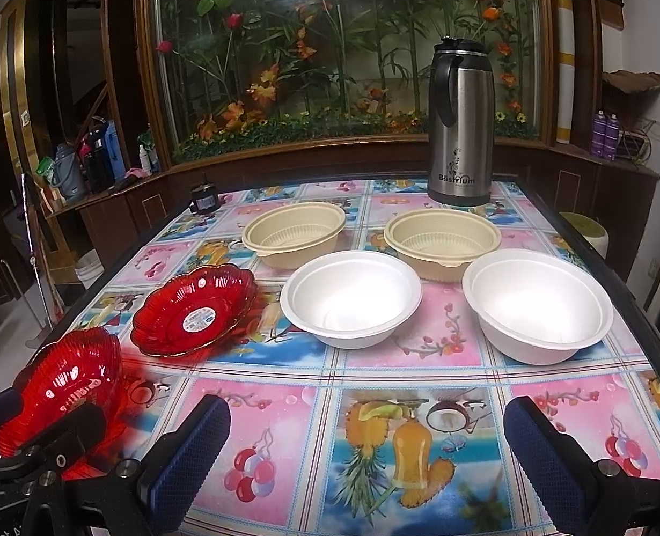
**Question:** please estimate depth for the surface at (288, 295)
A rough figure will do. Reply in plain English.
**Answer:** Seen from the camera, the surface at (288, 295) lies at a depth of 31 cm.

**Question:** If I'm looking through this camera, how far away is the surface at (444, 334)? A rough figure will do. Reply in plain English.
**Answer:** The distance between the lens and the surface at (444, 334) is 30 cm.

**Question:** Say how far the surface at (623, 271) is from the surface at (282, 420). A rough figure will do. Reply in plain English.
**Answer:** The 3D distance between the surface at (623, 271) and the surface at (282, 420) comes to 184 cm.

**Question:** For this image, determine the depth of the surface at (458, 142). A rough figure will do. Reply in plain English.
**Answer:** The surface at (458, 142) appears at a camera distance of 52 cm.

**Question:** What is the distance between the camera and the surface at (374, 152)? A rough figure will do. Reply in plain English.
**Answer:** The distance between the lens and the surface at (374, 152) is 133 cm.

